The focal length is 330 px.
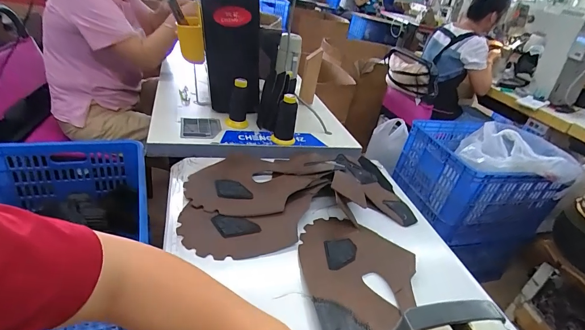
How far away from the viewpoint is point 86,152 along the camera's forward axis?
3.172ft

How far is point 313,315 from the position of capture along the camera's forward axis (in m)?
0.45

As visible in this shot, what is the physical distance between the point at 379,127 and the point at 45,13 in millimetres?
1332

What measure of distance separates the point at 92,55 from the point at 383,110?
1496 mm

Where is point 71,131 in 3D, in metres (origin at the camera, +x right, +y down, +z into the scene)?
(-0.709, -0.107, 1.049)

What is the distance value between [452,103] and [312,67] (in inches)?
40.28

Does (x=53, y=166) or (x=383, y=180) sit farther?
(x=53, y=166)

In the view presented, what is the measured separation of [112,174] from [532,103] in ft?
5.75

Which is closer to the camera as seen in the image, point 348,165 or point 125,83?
point 348,165

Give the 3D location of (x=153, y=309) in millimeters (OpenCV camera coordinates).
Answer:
(-141, 146, 331)

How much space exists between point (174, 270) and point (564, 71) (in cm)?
181.3

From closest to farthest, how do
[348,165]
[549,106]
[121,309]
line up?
[121,309] → [348,165] → [549,106]

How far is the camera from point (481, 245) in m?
1.34

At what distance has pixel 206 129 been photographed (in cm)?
77.3

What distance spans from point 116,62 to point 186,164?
0.57 metres

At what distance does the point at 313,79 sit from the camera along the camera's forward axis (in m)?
1.05

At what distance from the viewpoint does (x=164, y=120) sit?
102.9cm

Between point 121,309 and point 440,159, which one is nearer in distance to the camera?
point 121,309

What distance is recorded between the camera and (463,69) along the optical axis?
5.187ft

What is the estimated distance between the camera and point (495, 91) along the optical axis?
158.7cm

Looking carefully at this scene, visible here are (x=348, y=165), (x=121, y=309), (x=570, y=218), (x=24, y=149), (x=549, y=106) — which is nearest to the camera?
(x=121, y=309)

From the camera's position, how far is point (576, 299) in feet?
3.51

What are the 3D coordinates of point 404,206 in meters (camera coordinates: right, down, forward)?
(0.233, 0.085, 0.678)
